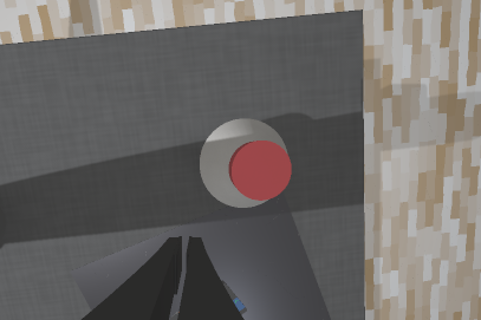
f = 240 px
**Move the jaws to point at the bottle at (248, 165): how far each way? A rough figure will do.**
31 mm right and 40 mm up, then it's aligned.

**Straight-line distance, gripper fingertips to the point at (143, 183)? A rough figure will do.**
About 183 mm straight-line.

**Determine the axial distance between the fingertips and the bottle at (248, 165). A rough figure will do.**
Around 13 mm forward.

**Which way is the point at (95, 208) from the fingertips, left or right, and how far? A rough figure will do.**
Estimate: 122 mm left.

**From the tips of the fingers, how far is it to the point at (257, 215)? A rough figure will do.**
190 mm, roughly.

**How far does the hand have to reach forward to get level with the point at (95, 208)? A rough figure will do.**
Looks like 170 mm.

